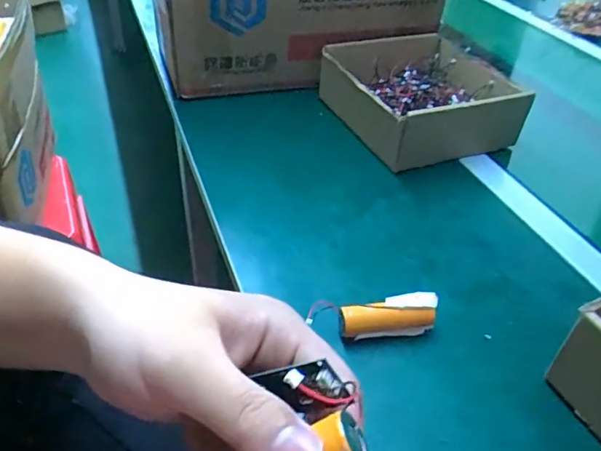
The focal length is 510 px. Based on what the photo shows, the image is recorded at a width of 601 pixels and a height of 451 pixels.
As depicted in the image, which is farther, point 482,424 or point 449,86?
point 449,86

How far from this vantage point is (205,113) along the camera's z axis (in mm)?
693

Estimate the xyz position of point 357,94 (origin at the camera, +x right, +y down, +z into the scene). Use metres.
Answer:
(0.068, -0.155, 0.600)

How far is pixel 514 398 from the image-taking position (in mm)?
362

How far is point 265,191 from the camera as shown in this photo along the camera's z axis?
70.2 cm

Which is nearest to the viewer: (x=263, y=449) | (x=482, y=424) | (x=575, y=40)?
(x=263, y=449)

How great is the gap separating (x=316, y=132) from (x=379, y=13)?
181 mm

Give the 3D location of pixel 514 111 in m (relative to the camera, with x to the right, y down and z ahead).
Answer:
(0.247, -0.131, 0.585)

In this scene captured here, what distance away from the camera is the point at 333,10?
65.3 cm

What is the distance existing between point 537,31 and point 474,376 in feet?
3.317

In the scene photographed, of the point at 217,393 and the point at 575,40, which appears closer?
the point at 217,393

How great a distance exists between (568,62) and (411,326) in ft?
3.318

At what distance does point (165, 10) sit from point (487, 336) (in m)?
0.527

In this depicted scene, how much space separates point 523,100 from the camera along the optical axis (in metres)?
0.577

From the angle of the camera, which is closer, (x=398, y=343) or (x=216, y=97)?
(x=398, y=343)

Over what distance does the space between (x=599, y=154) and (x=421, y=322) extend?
46.37 inches

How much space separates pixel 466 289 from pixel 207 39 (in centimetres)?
44.3

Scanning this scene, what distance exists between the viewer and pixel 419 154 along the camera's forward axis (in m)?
0.589

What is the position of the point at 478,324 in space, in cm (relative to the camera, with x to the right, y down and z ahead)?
(14.2, 7.9, 40.5)

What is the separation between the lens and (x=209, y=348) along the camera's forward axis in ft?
0.637

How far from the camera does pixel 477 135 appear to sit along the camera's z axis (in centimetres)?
58.7

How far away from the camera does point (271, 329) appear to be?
0.708ft

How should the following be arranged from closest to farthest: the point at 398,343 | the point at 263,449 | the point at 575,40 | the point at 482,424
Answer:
the point at 263,449, the point at 482,424, the point at 398,343, the point at 575,40
